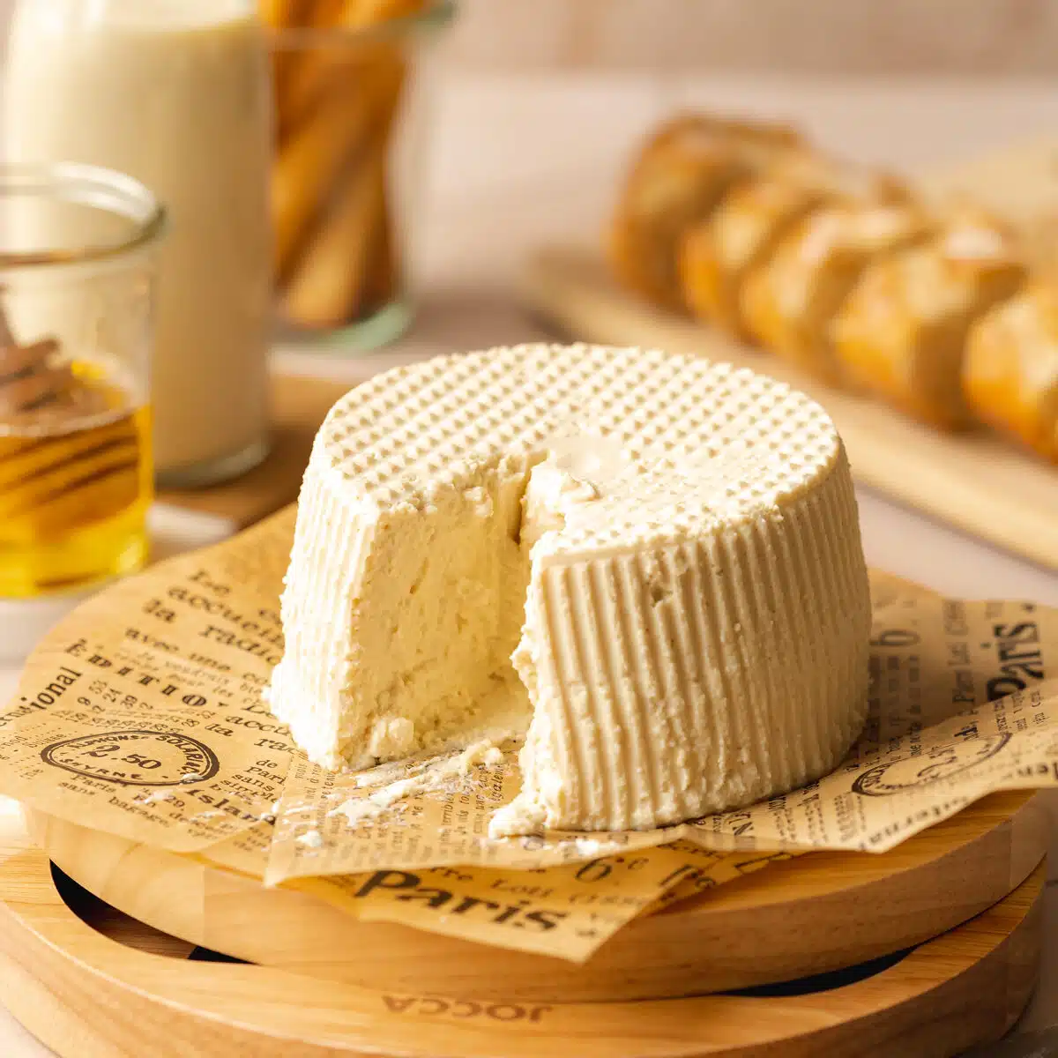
Operator: How much length does the round wooden board @ <638, 956> have?
A: 14.1 inches B: 7.5 inches
Robot: B: 7.5 inches
Operator: What is the depth value of the crusty bread loaf @ <765, 228>?
A: 7.4 inches B: 65.0 inches C: 31.5 inches D: 15.3 inches
Robot: C: 31.5 inches
Operator: Does the round white cheese @ <583, 578> have a width larger than 4 inches?
A: Yes B: No
Robot: A: Yes
